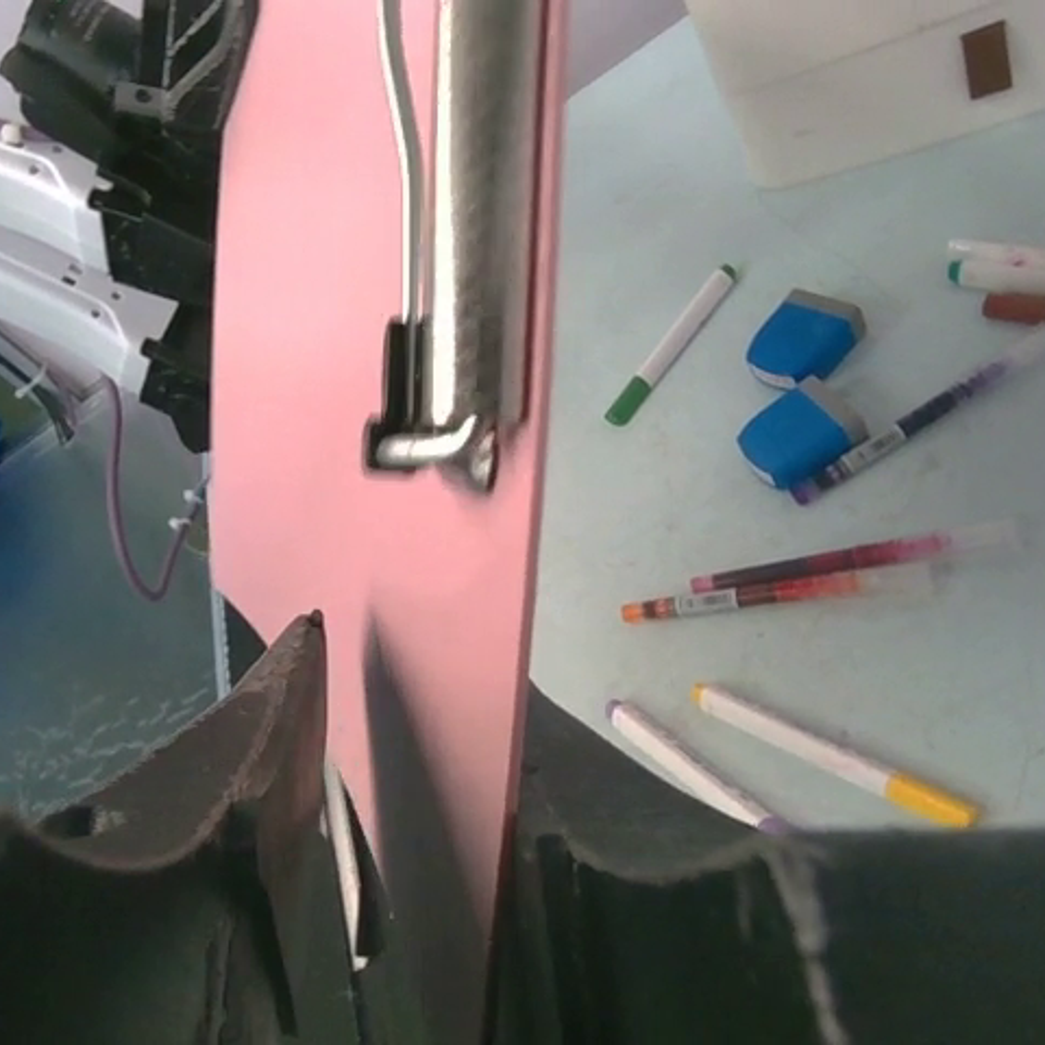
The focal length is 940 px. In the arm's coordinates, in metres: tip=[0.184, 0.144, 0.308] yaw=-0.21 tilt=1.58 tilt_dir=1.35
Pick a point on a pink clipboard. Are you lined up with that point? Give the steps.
Pink clipboard: pixel (432, 730)
Spot straight below the gripper: (815, 1008)
Gap right in the picture ≈ 0.018 m (measured in the arm's xy plane; from this camera angle, the point appears left of the landing spot)
Gap up in the picture ≈ -0.032 m (measured in the arm's xy plane; from this camera angle, the point appears above the landing spot)
Picture right, in the arm's axes = (cos(yaw), sin(yaw)) = (cos(-0.21), sin(-0.21)) = (0.978, -0.208)
Picture up, in the arm's axes = (-sin(yaw), cos(yaw)) = (0.208, 0.978)
Move = gap right * picture right + gap up * picture up = 0.018 * (0.978, -0.208) + (-0.032) * (0.208, 0.978) = (0.011, -0.035) m
Target = tip + move = (0.184, 0.144) + (0.011, -0.035) = (0.195, 0.109) m
Length of the move = sqrt(0.011^2 + (-0.035)^2) = 0.037 m
Lined up (within 0.02 m)? 0.037 >= 0.02, so no
